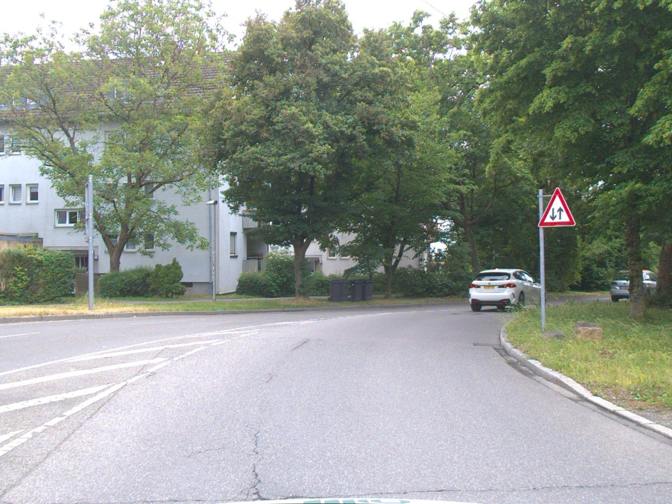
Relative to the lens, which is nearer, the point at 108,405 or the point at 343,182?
the point at 108,405

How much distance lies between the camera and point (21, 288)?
25307 mm

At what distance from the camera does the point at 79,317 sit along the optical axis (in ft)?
60.9

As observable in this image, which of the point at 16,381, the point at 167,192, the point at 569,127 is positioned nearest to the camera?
the point at 16,381

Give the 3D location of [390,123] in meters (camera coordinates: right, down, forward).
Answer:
(1.98, -4.45, 24.74)

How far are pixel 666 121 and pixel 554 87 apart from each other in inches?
143

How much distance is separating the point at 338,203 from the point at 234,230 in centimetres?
1243

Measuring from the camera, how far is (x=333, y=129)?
23.6 meters

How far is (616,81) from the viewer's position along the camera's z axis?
1616cm

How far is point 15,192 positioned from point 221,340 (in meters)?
33.1

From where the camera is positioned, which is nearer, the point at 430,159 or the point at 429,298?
the point at 430,159

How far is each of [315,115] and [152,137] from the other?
10.6m

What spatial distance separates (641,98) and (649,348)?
4609 millimetres

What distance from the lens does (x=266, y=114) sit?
22895 mm

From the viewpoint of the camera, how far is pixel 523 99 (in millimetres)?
15618

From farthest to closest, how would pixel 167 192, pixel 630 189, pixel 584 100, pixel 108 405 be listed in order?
pixel 167 192
pixel 584 100
pixel 630 189
pixel 108 405

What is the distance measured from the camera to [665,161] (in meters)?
13.0

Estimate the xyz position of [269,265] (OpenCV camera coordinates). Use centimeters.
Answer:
(-373, 71, 3770)

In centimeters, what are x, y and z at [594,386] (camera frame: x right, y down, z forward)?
(310, 153, 821)

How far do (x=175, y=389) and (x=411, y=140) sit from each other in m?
19.5

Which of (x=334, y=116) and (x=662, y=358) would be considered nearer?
(x=662, y=358)

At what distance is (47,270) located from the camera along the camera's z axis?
26.1 m

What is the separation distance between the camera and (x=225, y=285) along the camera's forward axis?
38.0 m
